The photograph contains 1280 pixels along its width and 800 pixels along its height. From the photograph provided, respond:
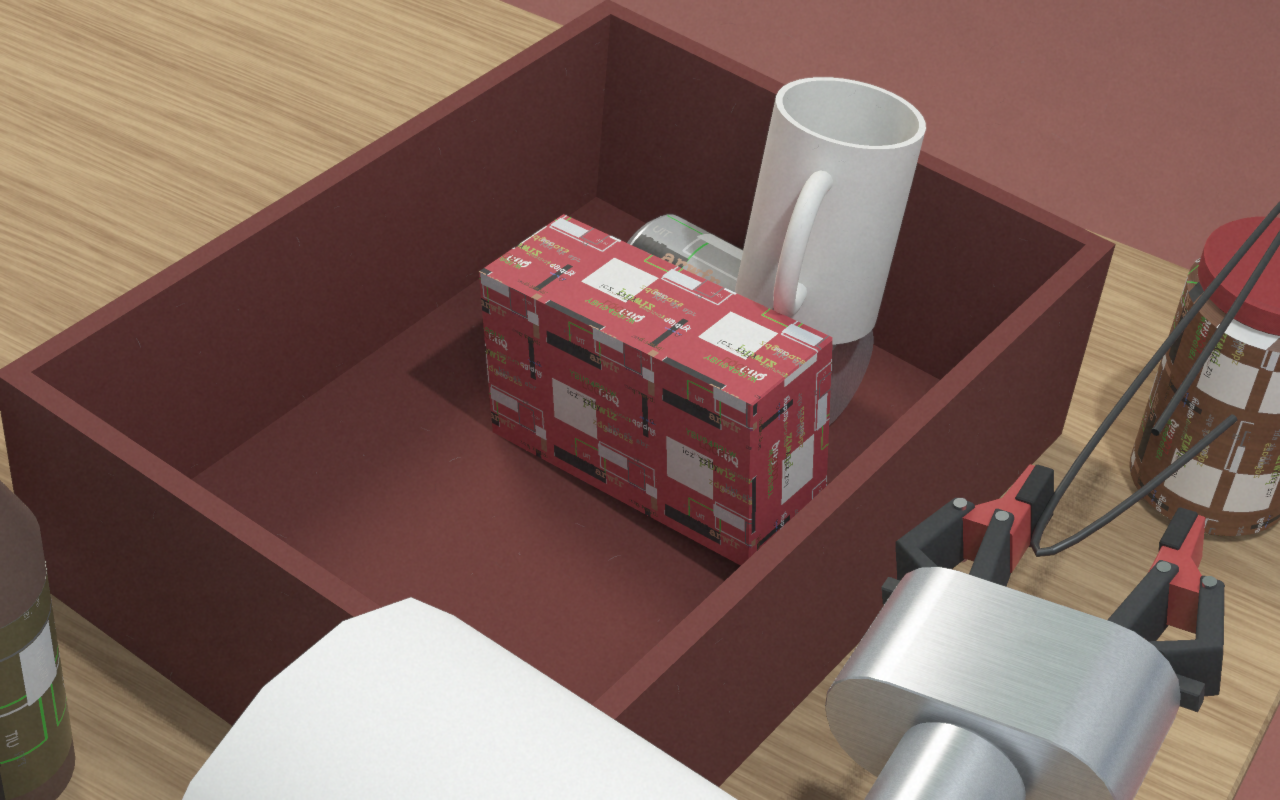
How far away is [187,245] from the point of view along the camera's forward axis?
1.128m

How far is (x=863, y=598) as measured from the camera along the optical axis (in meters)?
0.931

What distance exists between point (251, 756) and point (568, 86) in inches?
28.52

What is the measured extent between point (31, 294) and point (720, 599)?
0.460 metres

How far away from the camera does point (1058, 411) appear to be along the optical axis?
1046 millimetres

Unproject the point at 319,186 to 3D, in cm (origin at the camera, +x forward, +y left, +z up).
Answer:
(97.7, 14.6, 9.7)

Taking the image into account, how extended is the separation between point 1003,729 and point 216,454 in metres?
0.487

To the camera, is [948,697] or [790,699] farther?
[790,699]

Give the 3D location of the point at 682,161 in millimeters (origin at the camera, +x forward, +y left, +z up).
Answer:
(1126, -22, 125)

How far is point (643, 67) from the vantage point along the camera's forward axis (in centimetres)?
110.9

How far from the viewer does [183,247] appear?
3.697 ft

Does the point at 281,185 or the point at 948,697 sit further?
the point at 281,185

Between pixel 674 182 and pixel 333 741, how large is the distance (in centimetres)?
74.8

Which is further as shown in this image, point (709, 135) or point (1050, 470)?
point (709, 135)

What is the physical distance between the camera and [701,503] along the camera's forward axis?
3.132ft

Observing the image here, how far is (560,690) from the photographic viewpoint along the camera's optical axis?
45.3cm

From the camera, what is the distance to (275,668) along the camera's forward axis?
84.4cm
